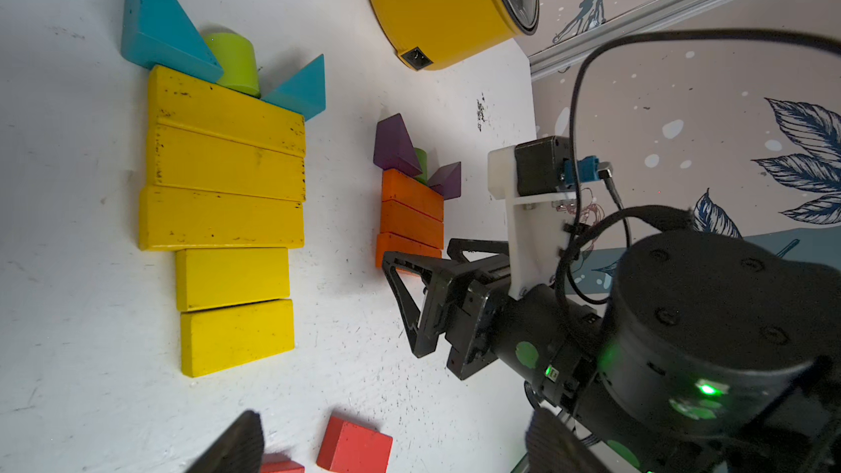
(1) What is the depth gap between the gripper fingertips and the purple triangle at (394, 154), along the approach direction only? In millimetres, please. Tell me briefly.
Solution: Approx. 236 millimeters.
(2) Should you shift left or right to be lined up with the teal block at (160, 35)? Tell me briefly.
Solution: I'm going with left.
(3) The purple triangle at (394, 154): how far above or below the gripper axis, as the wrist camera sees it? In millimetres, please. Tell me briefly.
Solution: Looks like 10 millimeters up.
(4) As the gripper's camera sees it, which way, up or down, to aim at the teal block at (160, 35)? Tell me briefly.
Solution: The gripper should go up.
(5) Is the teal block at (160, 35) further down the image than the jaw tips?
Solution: No.
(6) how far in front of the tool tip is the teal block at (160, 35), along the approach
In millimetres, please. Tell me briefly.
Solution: 123 millimeters or so.
